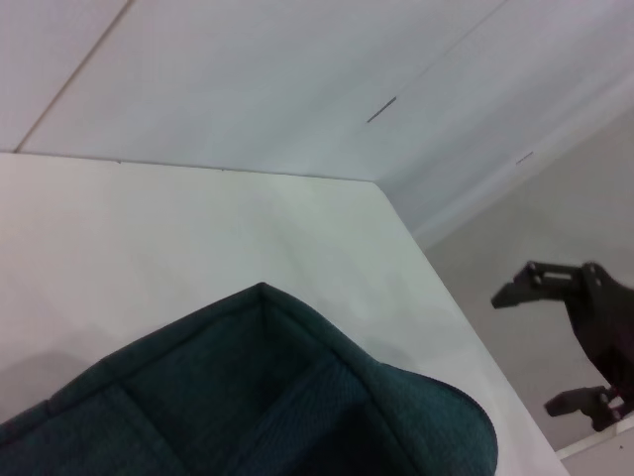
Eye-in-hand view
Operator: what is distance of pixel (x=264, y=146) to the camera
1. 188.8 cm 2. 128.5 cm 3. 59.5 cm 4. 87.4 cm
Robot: 3
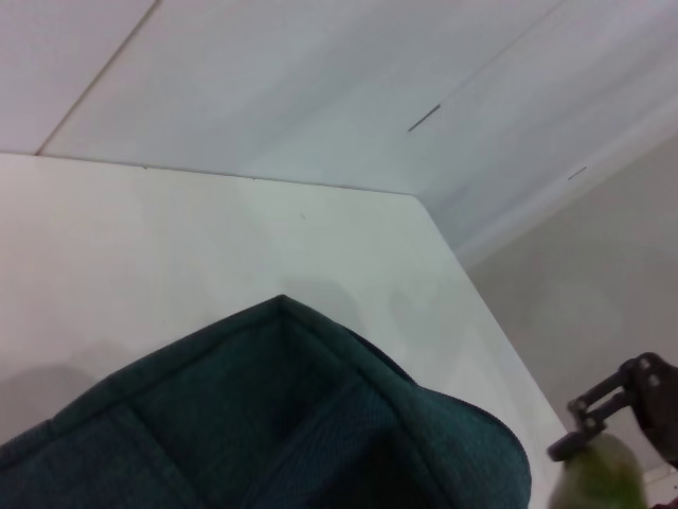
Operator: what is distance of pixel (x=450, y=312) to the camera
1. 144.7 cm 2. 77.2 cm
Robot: 2
